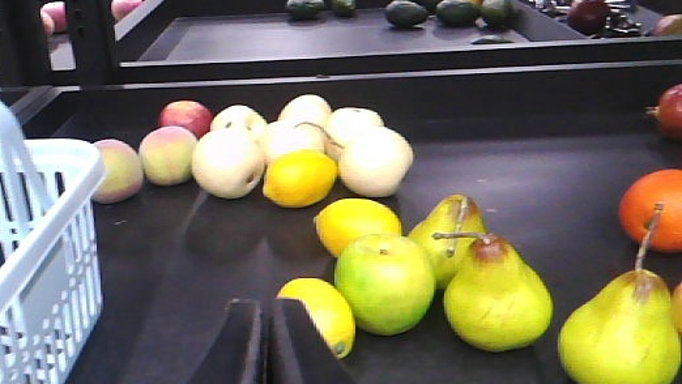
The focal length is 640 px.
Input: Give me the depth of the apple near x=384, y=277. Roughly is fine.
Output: 499 mm.
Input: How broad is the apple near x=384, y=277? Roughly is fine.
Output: Probably around 71 mm.
